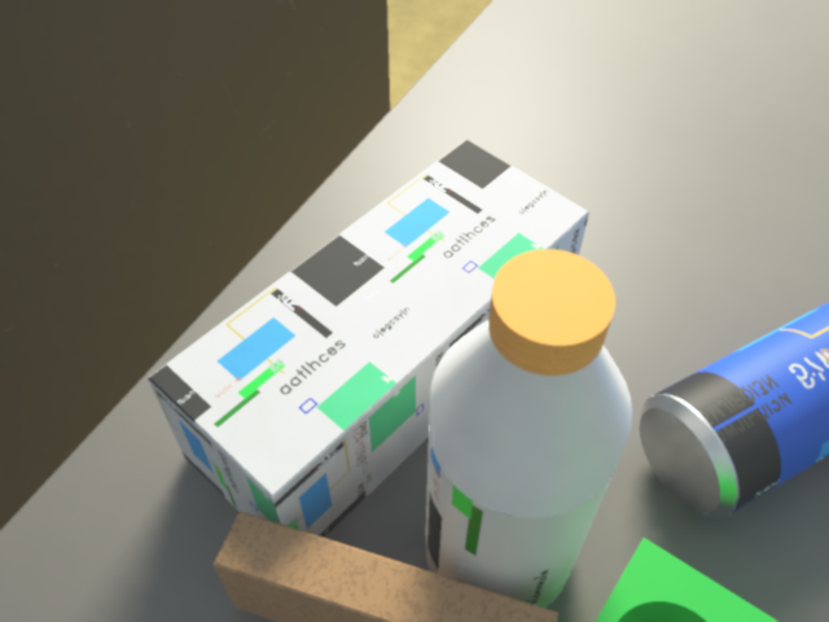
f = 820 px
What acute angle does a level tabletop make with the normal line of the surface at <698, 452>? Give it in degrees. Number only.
1

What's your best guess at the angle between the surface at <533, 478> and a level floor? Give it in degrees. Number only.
63

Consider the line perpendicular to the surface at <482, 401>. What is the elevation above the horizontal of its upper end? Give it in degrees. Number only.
27

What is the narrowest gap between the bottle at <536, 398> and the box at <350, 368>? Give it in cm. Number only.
2.4

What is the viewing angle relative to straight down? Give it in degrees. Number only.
37

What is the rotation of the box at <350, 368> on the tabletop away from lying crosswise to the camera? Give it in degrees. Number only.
47

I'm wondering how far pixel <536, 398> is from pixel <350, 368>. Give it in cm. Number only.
10.9

